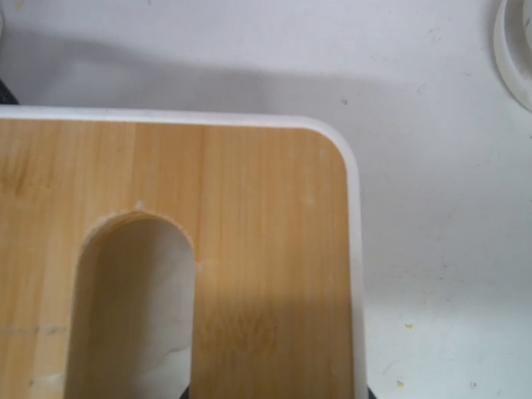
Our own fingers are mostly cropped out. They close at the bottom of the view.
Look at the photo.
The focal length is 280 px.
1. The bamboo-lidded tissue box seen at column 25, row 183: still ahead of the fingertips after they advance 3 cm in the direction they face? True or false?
False.
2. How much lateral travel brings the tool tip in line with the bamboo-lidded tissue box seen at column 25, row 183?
Left: 72 mm.
